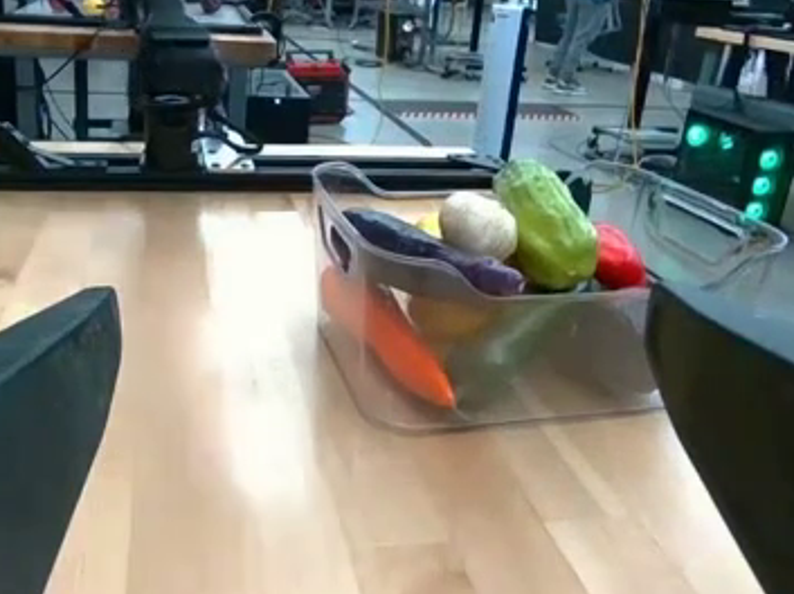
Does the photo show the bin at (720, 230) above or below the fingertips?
The bin at (720, 230) appears above the fingertips in the photo.
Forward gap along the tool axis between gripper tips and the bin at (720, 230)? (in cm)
Around 33.3cm to go.
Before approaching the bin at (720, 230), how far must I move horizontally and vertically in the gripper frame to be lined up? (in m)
Shift 0.257m right and 0.121m down.
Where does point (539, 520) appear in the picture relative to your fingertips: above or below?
Point (539, 520) appears below the fingertips in the picture.
